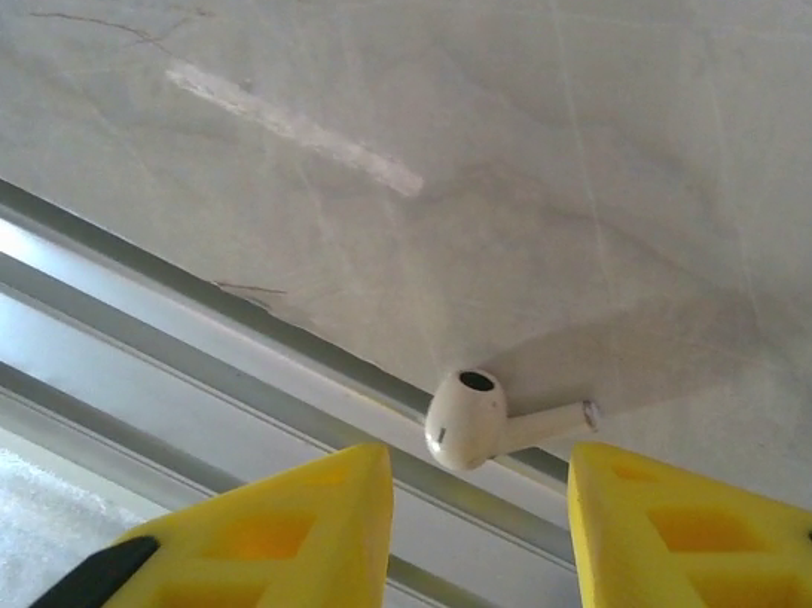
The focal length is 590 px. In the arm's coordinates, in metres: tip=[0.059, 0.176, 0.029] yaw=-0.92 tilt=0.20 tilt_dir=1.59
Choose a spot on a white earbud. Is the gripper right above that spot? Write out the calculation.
White earbud: at (473, 418)
Going straight down, the gripper lands at: (491, 416)
Offset right in the picture ~ -0.003 m
Offset up in the picture ~ 0.000 m
Picture right, in the arm's axes = (cos(yaw), sin(yaw)) = (cos(-0.92), sin(-0.92)) = (0.606, -0.796)
Picture up, in the arm's axes = (-sin(yaw), cos(yaw)) = (0.796, 0.606)
Move = offset right * picture right + offset up * picture up = -0.003 * (0.606, -0.796) + 0.000 * (0.796, 0.606) = (-0.002, 0.002) m
Target = tip + move = (0.059, 0.176) + (-0.002, 0.002) = (0.057, 0.178) m
Length of the move = sqrt((-0.002)**2 + 0.002**2) = 0.003 m
Lined up (within 0.02 m)? 0.003 < 0.02, so yes
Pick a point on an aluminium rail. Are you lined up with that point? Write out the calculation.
Aluminium rail: at (179, 341)
Going straight down, the gripper lands at: (491, 416)
Offset right in the picture ~ -0.067 m
Offset up in the picture ~ 0.006 m
Picture right, in the arm's axes = (cos(yaw), sin(yaw)) = (cos(-0.92), sin(-0.92)) = (0.606, -0.796)
Picture up, in the arm's axes = (-sin(yaw), cos(yaw)) = (0.796, 0.606)
Move = offset right * picture right + offset up * picture up = -0.067 * (0.606, -0.796) + 0.006 * (0.796, 0.606) = (-0.036, 0.057) m
Target = tip + move = (0.059, 0.176) + (-0.036, 0.057) = (0.023, 0.233) m
Length of the move = sqrt((-0.036)**2 + 0.057**2) = 0.067 m
Lined up (within 0.02 m)? 0.067 >= 0.02, so no
